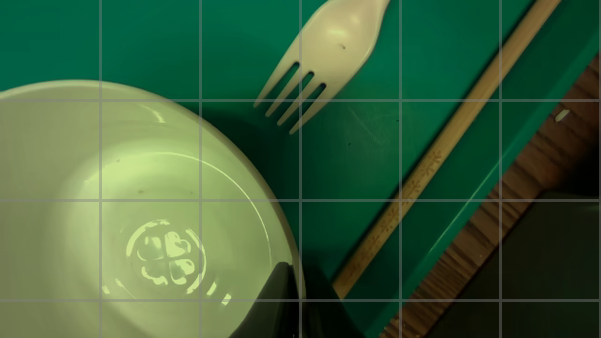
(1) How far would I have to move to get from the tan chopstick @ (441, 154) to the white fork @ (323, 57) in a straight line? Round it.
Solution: ~6 centimetres
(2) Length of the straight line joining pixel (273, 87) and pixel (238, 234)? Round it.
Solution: ~6 centimetres
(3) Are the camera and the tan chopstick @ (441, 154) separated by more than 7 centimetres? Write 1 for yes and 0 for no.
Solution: 1
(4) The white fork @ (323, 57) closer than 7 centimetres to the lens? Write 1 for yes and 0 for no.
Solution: 0
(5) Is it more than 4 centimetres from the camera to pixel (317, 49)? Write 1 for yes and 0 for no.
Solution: 1
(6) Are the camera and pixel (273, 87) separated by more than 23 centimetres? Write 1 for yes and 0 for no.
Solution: 0
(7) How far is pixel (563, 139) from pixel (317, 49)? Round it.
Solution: ~11 centimetres
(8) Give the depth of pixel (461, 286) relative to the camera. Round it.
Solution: ~13 centimetres
